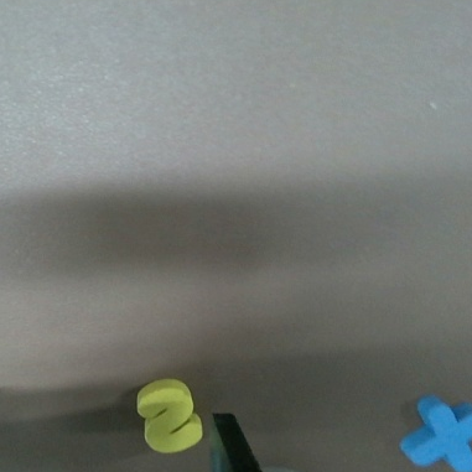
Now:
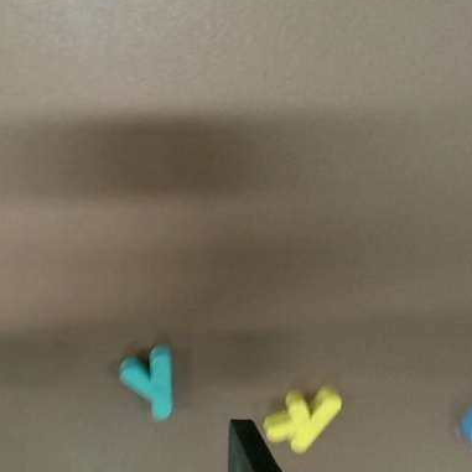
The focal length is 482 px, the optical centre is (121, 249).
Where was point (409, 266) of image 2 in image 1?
[292, 469]
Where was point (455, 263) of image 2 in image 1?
[341, 460]
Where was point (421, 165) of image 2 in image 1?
[277, 363]
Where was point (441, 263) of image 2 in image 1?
[326, 461]
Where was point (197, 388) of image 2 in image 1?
out of view
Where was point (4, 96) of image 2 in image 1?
out of view
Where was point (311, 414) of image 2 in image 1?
out of view
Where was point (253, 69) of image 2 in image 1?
[75, 289]
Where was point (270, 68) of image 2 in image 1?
[93, 286]
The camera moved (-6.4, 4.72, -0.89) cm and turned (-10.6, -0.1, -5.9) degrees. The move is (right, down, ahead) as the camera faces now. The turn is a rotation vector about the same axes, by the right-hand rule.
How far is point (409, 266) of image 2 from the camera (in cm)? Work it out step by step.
In image 1: (292, 469)
Lens distortion: small
Without the rotation = (292, 469) rotated by (10.6, 0.1, 5.9) degrees = (264, 384)
Shift in x = 264 - 409 = -145 px
Pixels from centre = 264 - 121 = 143 px
Depth = (focal length * move right - pixels from centre * move ahead) / shift = (482 * (-6.4) - 143 * (-0.89)) / (-145) = (-3084.8 - (-127.27)) / (-145) = -2957.53 / (-145) = 20.4 cm
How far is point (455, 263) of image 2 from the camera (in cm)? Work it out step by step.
In image 1: (341, 460)
Lens distortion: small
Without the rotation = (341, 460) rotated by (10.6, 0.1, 5.9) degrees = (311, 381)
Shift in x = 311 - 455 = -144 px
Pixels from centre = 311 - 121 = 190 px
Depth = (focal length * move right - pixels from centre * move ahead) / shift = (482 * (-6.4) - 190 * (-0.89)) / (-144) = (-3084.8 - (-169.1)) / (-144) = -2915.7 / (-144) = 20.2 cm
